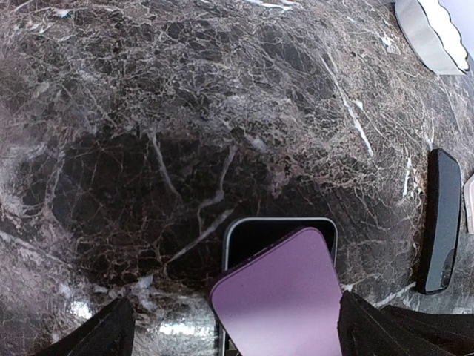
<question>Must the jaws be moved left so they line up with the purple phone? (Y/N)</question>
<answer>N</answer>
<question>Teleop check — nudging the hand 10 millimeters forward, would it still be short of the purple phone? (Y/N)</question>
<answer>Y</answer>
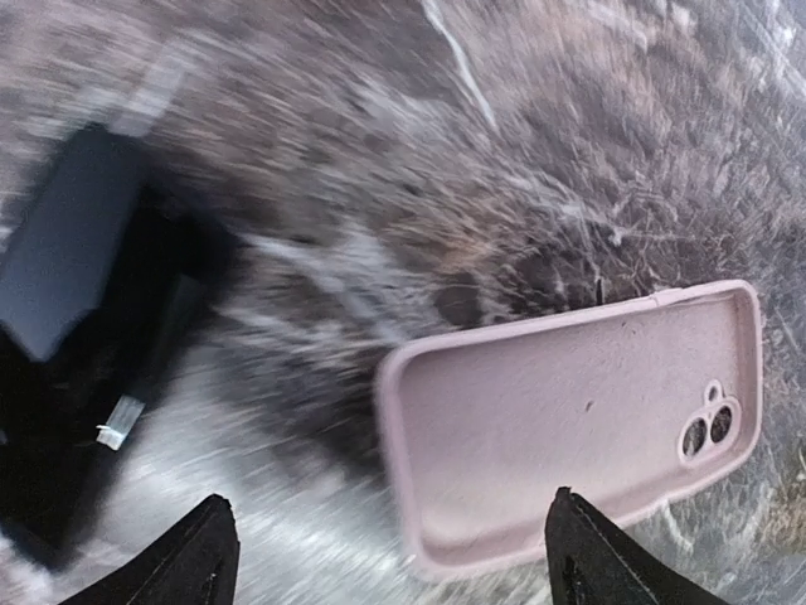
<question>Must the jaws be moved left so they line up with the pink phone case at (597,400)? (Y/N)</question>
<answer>N</answer>
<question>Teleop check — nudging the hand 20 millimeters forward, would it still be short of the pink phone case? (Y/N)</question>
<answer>Y</answer>
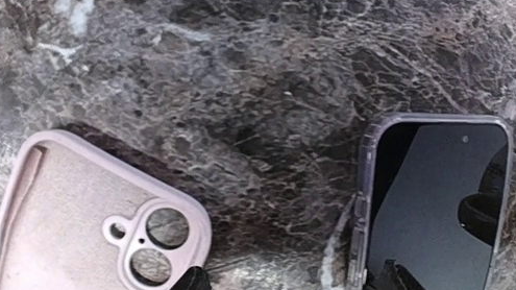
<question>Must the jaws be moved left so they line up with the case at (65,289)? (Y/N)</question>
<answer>Y</answer>
